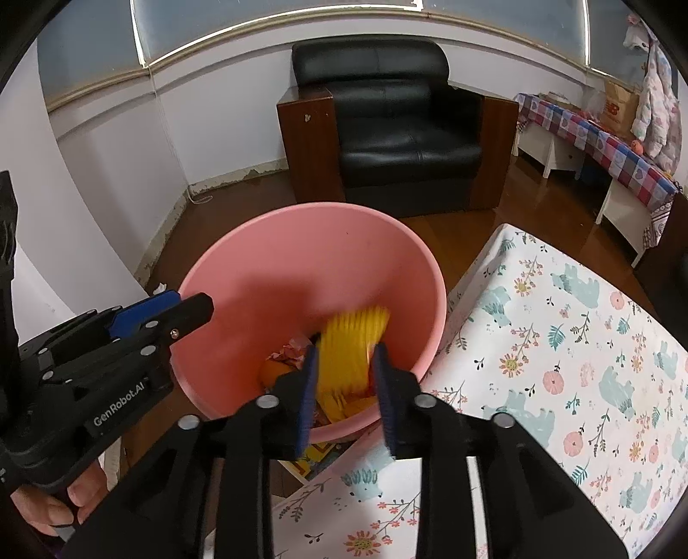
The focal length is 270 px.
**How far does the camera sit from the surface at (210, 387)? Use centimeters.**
Looks like 17.9 centimeters.

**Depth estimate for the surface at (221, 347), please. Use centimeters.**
The camera is 25.2 centimeters from the surface at (221, 347).

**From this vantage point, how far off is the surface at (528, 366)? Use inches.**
Close to 6.6 inches.

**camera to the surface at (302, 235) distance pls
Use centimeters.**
It's roughly 28.3 centimeters from the lens.

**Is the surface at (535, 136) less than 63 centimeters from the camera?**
No.

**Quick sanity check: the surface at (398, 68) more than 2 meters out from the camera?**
No.

